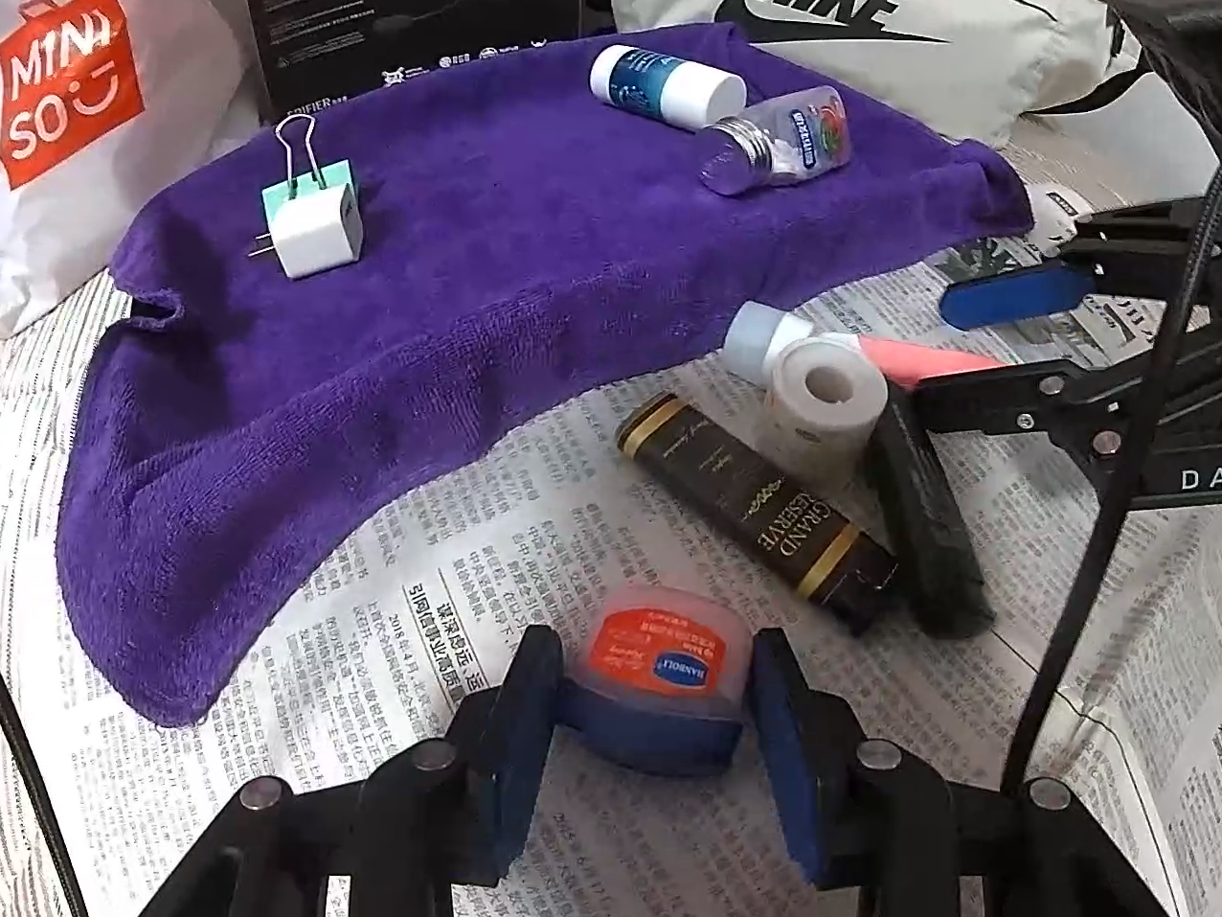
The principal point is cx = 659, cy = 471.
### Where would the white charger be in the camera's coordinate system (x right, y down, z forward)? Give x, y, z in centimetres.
(-11.8, -9.0, 16.7)

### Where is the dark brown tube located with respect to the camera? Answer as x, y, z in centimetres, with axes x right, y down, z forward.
(2.5, 0.4, 13.6)

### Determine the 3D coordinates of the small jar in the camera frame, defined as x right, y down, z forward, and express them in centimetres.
(0.2, 3.3, 10.4)

